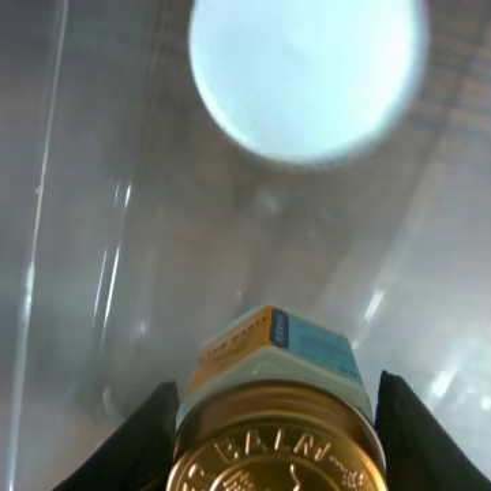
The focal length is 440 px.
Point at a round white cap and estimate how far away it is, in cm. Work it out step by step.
Location: (308, 68)
Opposite edges: (195, 82), (418, 82)
Apparent span = 418 - 195 = 223 px
Physical span ~ 8.3 cm
Distance = focal length * physical span / apparent span = 440 * 8.3 / 223 = 16.4 cm
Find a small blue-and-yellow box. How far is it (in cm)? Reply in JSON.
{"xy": [288, 347], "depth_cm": 8.4}
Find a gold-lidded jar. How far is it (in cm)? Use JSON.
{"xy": [277, 457], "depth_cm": 6.9}
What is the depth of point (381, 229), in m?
0.18
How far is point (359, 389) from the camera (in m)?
0.08
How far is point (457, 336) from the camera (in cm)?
19.9
